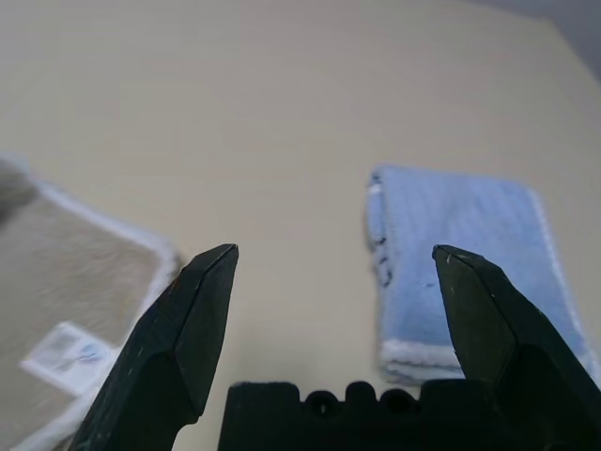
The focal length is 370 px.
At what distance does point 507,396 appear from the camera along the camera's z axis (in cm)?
8.1

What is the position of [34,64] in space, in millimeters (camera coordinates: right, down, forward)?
(-230, -143, 324)

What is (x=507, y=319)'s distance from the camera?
0.08 m

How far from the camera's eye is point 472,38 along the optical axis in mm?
622

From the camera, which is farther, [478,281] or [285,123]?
[285,123]

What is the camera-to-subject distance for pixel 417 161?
0.34m

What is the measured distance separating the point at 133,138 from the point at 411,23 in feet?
1.77

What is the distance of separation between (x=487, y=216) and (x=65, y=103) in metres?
0.33

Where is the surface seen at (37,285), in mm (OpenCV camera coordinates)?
(-128, 29, 182)

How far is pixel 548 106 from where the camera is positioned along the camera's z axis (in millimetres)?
483

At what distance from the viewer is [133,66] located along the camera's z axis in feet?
1.16

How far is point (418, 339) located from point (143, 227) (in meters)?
0.17

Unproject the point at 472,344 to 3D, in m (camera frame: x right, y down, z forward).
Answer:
(0.046, 0.031, 0.095)

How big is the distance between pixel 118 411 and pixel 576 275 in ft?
1.03

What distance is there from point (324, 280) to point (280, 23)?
16.42 inches

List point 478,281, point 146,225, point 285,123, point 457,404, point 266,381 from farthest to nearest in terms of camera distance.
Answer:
point 285,123 → point 146,225 → point 266,381 → point 478,281 → point 457,404

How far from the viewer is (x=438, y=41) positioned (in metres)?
0.58

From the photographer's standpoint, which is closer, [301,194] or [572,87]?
[301,194]

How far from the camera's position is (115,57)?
0.36 metres

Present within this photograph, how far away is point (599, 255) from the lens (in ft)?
0.96

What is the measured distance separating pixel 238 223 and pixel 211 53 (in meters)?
0.25

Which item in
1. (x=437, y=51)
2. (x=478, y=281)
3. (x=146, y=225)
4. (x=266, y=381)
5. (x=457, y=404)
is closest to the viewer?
(x=457, y=404)

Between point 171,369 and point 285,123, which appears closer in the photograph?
point 171,369
